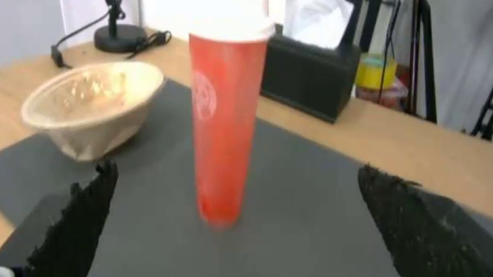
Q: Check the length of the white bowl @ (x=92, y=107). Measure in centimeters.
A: 19.1
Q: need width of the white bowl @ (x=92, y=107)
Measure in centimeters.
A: 12.6
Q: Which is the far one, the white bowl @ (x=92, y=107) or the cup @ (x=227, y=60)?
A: white bowl
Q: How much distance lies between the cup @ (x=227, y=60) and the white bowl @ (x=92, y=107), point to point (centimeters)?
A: 30.2
